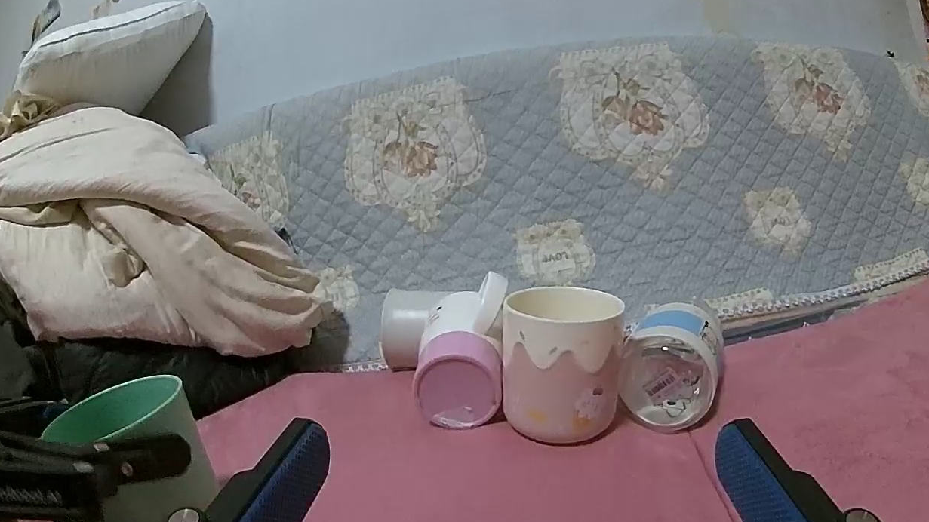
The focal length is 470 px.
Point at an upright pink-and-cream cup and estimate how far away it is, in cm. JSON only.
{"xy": [561, 366], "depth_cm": 28.5}
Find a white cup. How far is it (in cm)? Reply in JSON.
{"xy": [404, 322], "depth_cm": 41.7}
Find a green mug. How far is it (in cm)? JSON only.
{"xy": [168, 500], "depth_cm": 14.1}
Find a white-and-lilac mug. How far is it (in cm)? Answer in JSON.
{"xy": [455, 373], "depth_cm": 31.8}
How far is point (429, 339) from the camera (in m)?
0.35
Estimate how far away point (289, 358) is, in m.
0.47
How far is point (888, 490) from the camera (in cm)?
17.5
